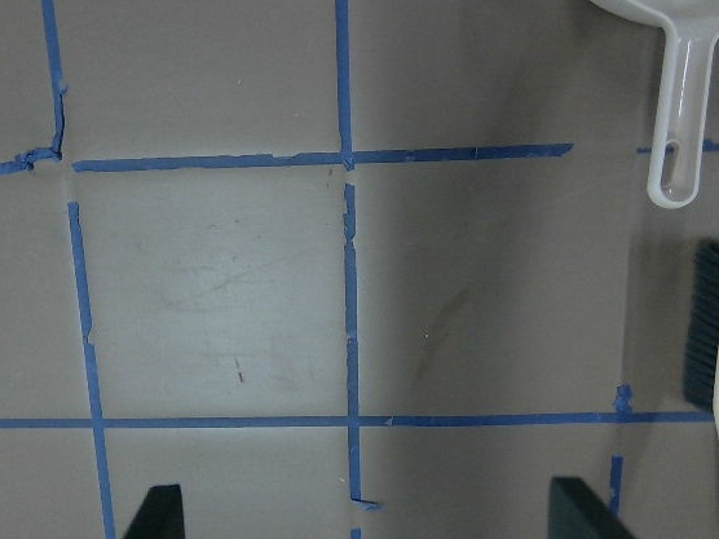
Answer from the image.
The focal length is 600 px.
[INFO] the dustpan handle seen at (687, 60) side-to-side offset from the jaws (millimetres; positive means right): 243
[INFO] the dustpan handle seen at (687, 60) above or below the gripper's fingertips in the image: above
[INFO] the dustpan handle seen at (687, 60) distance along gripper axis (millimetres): 281
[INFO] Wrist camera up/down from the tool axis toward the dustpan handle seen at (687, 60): up
